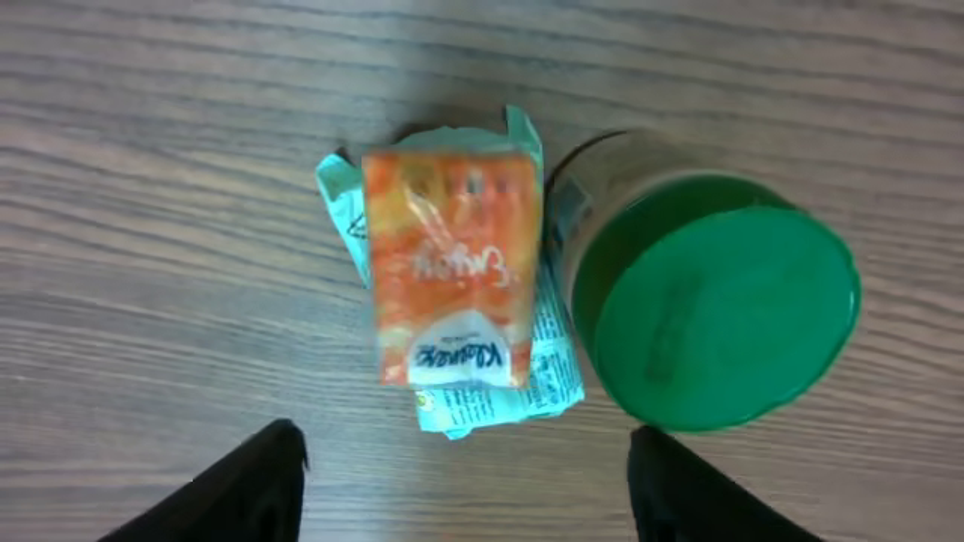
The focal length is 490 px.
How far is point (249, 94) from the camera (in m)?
0.167
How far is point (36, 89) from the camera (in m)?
0.163
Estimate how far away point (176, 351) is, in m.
0.212
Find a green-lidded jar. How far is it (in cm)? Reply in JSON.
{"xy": [708, 280], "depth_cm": 11.3}
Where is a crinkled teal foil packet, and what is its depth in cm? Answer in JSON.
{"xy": [460, 408], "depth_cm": 18.8}
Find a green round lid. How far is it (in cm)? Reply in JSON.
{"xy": [731, 309], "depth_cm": 11.7}
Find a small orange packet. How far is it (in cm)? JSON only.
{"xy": [454, 204], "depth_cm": 12.9}
